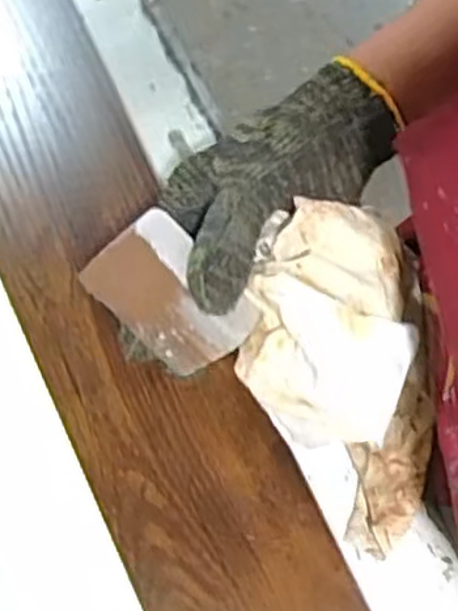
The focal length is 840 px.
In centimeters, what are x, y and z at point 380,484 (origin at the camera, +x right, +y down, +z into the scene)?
(8.1, 9.7, 44.5)

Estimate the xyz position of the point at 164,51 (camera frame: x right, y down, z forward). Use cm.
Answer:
(-4.1, -16.2, 56.9)

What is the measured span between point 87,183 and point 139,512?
7.15 inches

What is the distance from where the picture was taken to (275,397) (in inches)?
14.82

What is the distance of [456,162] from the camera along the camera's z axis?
11.74 inches

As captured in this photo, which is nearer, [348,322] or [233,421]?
[348,322]

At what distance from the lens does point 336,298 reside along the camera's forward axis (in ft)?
1.187

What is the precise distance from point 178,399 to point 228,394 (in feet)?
0.084

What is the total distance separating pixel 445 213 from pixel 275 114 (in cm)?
11.9

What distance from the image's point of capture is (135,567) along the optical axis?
40.5cm

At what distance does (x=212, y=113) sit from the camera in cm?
55.7

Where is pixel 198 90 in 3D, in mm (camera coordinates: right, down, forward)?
(-19, -136, 562)

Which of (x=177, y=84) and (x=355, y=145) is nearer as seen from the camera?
(x=355, y=145)

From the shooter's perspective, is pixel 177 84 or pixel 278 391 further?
pixel 177 84

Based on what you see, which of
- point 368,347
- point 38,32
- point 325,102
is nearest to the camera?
point 368,347

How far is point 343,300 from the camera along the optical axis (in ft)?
1.192

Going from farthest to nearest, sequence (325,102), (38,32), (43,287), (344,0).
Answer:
(344,0), (38,32), (43,287), (325,102)

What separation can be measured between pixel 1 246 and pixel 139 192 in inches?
3.09

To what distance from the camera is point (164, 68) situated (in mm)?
560

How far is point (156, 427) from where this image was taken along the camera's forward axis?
1.418ft

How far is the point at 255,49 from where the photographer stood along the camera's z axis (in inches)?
65.48

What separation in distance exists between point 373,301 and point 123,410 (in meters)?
0.146

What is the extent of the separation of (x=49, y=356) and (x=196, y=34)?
1335mm
